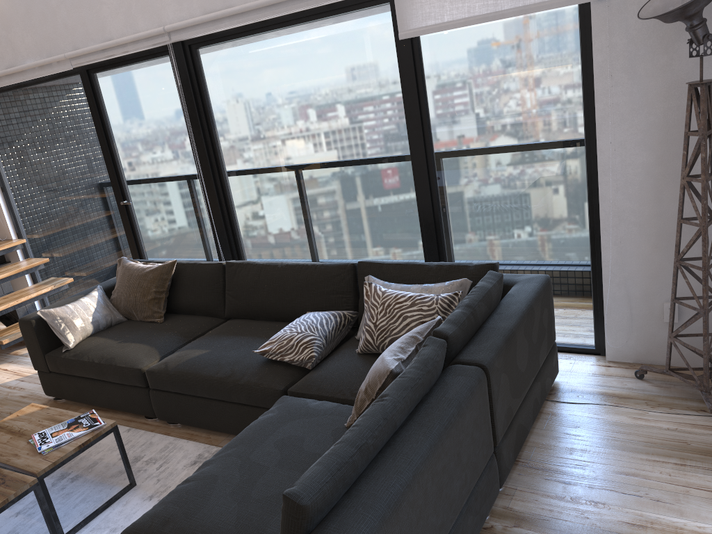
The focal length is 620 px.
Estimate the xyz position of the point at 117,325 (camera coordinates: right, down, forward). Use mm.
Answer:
(-1549, 321, 4011)

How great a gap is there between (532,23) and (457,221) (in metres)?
1.10

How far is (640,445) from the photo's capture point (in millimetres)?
2588

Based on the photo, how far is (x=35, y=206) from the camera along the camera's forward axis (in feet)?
18.1

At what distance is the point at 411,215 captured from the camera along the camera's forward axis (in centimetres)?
368

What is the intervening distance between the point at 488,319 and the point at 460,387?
0.59 m

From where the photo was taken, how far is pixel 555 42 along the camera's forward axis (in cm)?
297

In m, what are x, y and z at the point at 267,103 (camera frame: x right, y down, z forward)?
(-0.56, -1.10, 3.92)

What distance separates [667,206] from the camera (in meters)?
2.90

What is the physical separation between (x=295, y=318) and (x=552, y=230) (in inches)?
59.2

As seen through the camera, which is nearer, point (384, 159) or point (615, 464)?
point (615, 464)

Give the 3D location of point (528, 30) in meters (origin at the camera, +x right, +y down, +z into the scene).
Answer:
(0.84, -1.20, 3.01)

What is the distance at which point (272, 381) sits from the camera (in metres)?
2.92

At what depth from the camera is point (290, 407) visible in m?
2.62

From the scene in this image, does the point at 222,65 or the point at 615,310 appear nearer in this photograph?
the point at 615,310

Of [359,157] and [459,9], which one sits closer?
[459,9]

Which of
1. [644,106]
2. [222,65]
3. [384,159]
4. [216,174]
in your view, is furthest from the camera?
[216,174]

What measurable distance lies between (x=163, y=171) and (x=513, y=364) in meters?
3.15

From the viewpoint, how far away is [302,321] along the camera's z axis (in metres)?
3.16

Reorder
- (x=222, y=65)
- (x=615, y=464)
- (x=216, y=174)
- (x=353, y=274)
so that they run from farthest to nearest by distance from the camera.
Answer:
(x=216, y=174)
(x=222, y=65)
(x=353, y=274)
(x=615, y=464)

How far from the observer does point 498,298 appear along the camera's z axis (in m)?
2.76

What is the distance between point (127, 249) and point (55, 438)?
103 inches

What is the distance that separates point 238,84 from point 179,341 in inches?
66.0
